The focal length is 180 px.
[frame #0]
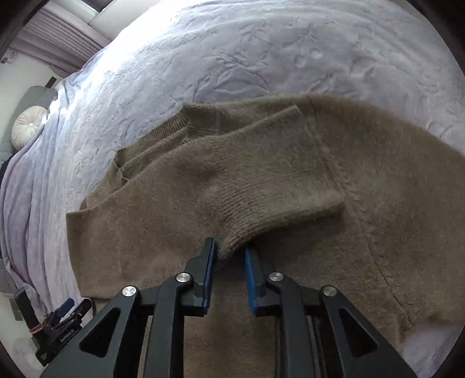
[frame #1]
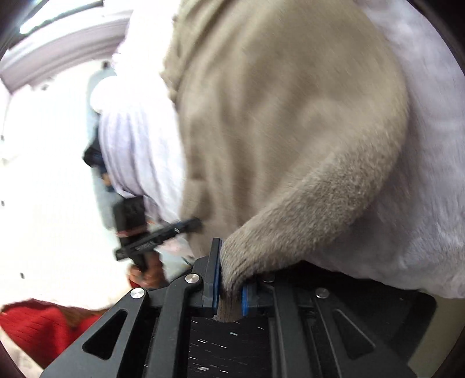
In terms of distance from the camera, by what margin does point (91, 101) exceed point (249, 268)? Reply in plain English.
That's about 105.5 centimeters.
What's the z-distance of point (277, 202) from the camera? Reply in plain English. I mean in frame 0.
Point (277, 202) sits about 10.6 centimeters away.
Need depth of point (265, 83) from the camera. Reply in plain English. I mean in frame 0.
Somewhere near 15.4 centimeters.
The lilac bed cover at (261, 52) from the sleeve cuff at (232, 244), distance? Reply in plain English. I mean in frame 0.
That's roughly 20.9 centimeters.
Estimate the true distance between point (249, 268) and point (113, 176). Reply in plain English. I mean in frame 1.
roughly 120.9 centimeters
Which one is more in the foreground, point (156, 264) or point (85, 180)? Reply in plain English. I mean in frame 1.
Point (156, 264) sits closer.
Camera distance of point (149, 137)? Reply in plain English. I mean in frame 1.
I'd say 75.7 centimeters.
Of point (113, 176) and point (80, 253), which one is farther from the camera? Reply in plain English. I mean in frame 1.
Point (80, 253).
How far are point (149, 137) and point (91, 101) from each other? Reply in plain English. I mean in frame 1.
They're about 117.4 centimeters apart.
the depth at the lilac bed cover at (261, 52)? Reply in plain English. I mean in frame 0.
Estimated at 15.8 centimeters.
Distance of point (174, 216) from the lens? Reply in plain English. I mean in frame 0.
Roughly 13.5 centimeters from the viewpoint.
